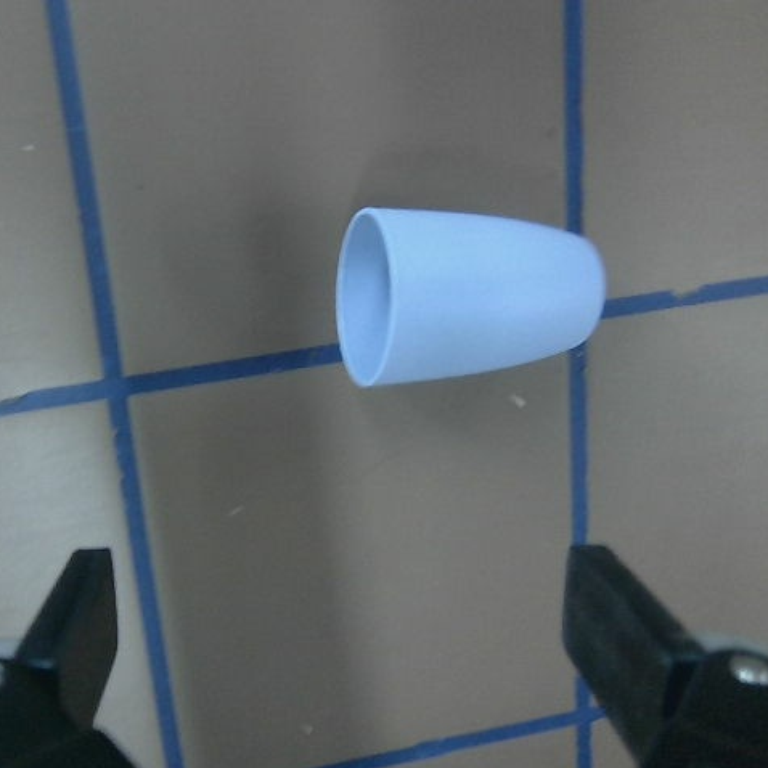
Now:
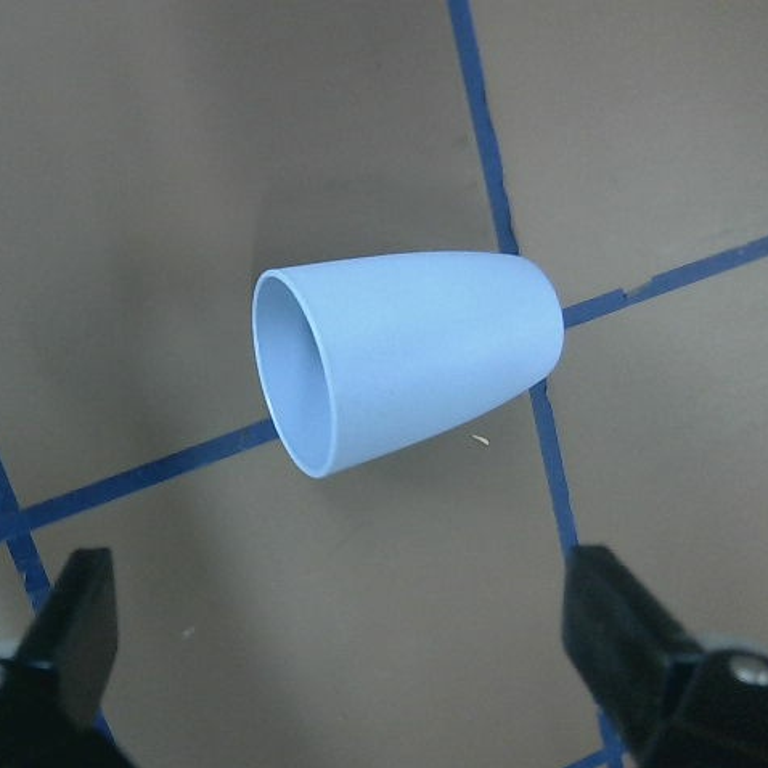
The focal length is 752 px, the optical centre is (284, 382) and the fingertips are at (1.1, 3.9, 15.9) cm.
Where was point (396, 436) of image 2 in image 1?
[439, 366]
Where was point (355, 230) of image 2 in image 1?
[445, 194]
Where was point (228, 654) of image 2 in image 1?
[266, 539]
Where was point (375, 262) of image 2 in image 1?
[454, 217]
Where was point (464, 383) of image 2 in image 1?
[506, 329]
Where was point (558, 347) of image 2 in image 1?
[593, 321]
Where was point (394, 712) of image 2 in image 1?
[395, 630]
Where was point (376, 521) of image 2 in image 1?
[411, 452]
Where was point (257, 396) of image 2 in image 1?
[333, 319]
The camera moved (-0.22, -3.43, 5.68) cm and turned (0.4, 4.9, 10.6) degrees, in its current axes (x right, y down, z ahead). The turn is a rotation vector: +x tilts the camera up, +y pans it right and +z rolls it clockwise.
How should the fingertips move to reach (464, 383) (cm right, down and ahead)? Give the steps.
In image 1: (506, 329)
Lens distortion: small
With the camera's turn undone = (506, 329) rotated by (-0.4, -4.9, -10.6) degrees = (425, 302)
Disparity in y = 302 - 383 = -81 px
Pixels from centre = 302 - 382 = -80 px
Depth = (focal length * move down - pixels from centre * move ahead) / disparity = (752 * (-3.43) - (-80) * 5.68) / (-81) = (-2579.36 - (-454.4)) / (-81) = -2124.96 / (-81) = 26.2 cm
Right of the camera = (x - centre x) * depth / focal length = (464 - 284) * 26.2 / 752 = 6.3 cm
Down from the camera = (y - centre y) * depth / focal length = (383 - 382) * 26.2 / 752 = 0.0 cm
Offset = (right, down, depth) - fingertips = (6.3, 0.0, 26.2) - (1.1, 3.9, 15.9) = (5.2, -3.9, 10.3) cm
If I closed now, would that point be between the fingertips? no
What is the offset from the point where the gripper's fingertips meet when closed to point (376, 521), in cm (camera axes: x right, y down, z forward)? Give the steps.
In image 1: (411, 452)
Lens distortion: small
With the camera's turn undone = (411, 452) rotated by (-0.4, -4.9, -10.6) degrees = (357, 438)
Disparity in y = 438 - 521 = -83 px
Pixels from centre = 438 - 382 = 56 px
Depth = (focal length * move down - pixels from centre * move ahead) / disparity = (752 * (-3.43) - 56 * 5.68) / (-83) = (-2579.36 - 318.08) / (-83) = -2897.44 / (-83) = 34.9 cm
Right of the camera = (x - centre x) * depth / focal length = (376 - 284) * 34.9 / 752 = 4.3 cm
Down from the camera = (y - centre y) * depth / focal length = (521 - 382) * 34.9 / 752 = 6.5 cm
Offset = (right, down, depth) - fingertips = (4.3, 6.5, 34.9) - (1.1, 3.9, 15.9) = (3.2, 2.6, 19.0) cm
If I closed now, would that point be between the fingertips? no
